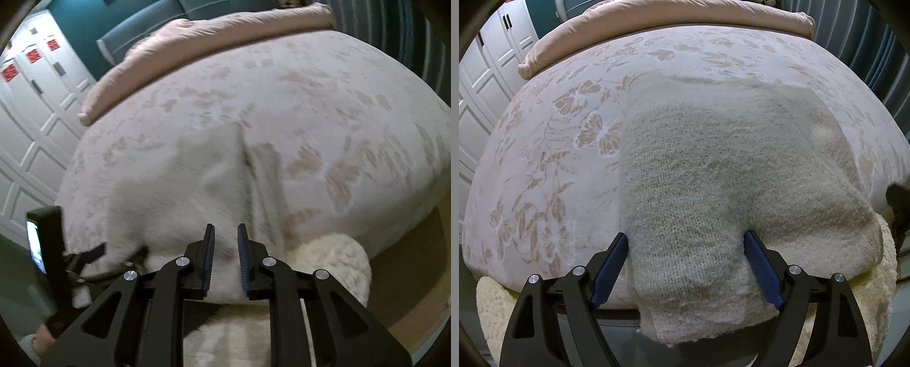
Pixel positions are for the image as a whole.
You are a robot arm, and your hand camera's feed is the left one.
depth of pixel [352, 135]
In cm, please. Depth: 22.2 cm.
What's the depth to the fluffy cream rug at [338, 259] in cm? Estimated at 14.6 cm.
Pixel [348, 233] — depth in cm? It's roughly 16.9 cm from the lens.
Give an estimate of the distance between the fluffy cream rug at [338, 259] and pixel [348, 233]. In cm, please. Looks like 4.3 cm.
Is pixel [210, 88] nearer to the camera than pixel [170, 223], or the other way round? Pixel [170, 223] is nearer the lens.
